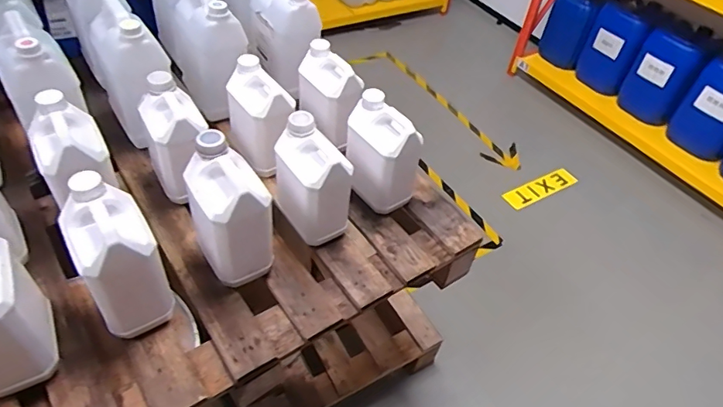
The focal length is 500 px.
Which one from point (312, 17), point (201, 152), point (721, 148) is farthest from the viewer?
point (721, 148)

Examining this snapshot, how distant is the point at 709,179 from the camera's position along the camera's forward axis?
2.335 meters

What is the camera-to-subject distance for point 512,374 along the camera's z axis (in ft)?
4.961

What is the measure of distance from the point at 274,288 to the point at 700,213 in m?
2.260

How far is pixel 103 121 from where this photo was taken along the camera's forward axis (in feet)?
4.076

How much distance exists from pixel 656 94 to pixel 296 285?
2.248 meters

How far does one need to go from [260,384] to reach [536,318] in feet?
3.162

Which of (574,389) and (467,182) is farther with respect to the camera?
(467,182)

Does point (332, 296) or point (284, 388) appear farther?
point (284, 388)

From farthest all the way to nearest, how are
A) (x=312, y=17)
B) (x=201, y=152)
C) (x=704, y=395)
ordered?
(x=704, y=395) → (x=312, y=17) → (x=201, y=152)

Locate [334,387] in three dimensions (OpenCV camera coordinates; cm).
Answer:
(-7.8, 52.4, 141.2)

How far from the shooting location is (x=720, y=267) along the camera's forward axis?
2.088m

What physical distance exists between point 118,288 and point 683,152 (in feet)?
8.552

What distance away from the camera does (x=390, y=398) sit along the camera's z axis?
5.068ft

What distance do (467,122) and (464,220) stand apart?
5.510 feet

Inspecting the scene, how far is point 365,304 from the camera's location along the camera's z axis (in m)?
0.955

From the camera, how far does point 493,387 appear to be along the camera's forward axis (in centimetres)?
151.0

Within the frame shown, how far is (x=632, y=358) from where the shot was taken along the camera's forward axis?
4.859 ft

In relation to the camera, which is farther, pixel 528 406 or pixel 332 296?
pixel 528 406

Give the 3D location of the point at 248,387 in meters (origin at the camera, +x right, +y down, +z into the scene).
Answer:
(-0.203, 0.330, 0.888)

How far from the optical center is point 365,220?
3.628ft

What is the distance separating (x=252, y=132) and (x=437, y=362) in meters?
0.995

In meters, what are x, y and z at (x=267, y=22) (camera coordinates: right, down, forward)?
(-0.247, -0.475, 1.300)
